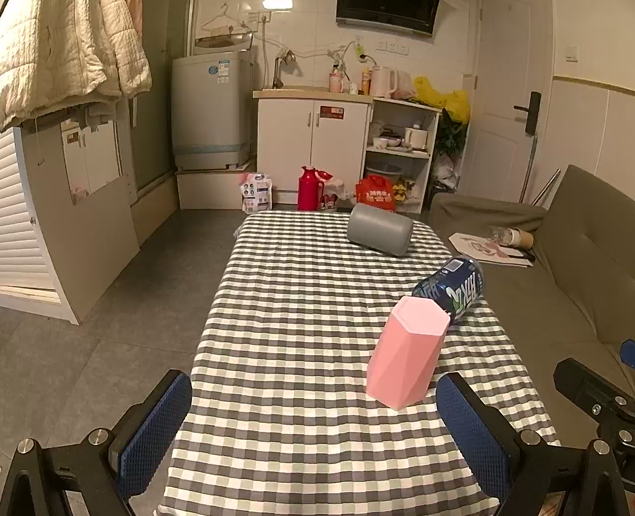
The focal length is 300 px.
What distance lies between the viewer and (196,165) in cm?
183.5

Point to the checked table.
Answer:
[304,296]

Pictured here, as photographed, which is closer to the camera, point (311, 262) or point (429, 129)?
point (311, 262)

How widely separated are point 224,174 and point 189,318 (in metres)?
1.128

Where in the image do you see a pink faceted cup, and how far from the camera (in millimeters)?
(405, 352), 229 millimeters

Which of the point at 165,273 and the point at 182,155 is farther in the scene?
the point at 182,155

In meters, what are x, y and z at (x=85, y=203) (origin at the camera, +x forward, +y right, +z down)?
(0.965, -0.965, -0.259)

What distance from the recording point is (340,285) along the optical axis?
0.426 metres

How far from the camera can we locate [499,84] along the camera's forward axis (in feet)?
4.809

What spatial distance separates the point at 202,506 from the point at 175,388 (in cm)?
16.6

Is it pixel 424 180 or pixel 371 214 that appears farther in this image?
pixel 424 180

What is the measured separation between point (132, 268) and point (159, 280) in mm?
221

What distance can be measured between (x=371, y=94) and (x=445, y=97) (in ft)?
1.827

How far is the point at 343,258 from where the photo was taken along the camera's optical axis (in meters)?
0.494

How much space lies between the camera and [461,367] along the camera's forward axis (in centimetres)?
29.9

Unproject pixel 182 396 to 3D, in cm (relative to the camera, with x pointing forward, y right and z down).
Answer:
(9.2, -4.9, 4.9)

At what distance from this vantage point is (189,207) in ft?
6.469

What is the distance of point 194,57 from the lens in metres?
1.440

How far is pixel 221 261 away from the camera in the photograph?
4.642ft
